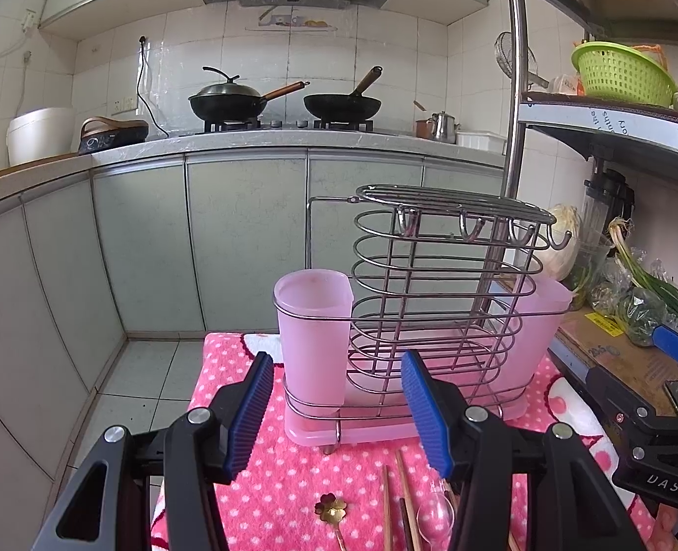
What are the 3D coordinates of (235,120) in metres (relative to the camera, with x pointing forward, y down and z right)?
(1.043, -0.617, -0.411)

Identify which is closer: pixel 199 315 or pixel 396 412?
pixel 396 412

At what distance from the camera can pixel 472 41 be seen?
1.042 m

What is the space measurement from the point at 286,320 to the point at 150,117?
1.528 m

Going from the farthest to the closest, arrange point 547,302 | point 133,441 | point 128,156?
point 128,156, point 547,302, point 133,441

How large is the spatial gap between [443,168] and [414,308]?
0.571m

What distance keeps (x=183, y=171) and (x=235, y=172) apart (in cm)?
17.4

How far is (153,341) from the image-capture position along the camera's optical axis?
1.076 metres

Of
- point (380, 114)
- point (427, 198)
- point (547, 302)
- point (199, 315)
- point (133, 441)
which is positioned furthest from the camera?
point (380, 114)

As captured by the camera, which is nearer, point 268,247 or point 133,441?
point 133,441

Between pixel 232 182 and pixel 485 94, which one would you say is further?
pixel 485 94

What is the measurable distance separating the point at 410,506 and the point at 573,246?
53.0cm

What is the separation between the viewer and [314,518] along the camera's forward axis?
7.72 inches

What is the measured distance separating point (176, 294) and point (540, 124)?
119.2cm

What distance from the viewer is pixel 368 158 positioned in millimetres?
929

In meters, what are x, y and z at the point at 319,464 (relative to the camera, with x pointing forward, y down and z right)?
(0.251, 0.182, -0.019)

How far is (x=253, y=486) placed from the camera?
218 millimetres

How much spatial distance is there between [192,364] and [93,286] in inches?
18.70

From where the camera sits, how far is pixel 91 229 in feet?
2.589

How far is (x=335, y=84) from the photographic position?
1.278 metres

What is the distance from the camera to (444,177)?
99.9 centimetres

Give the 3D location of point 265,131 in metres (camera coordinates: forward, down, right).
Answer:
(0.827, -0.435, -0.221)

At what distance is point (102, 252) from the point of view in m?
0.866
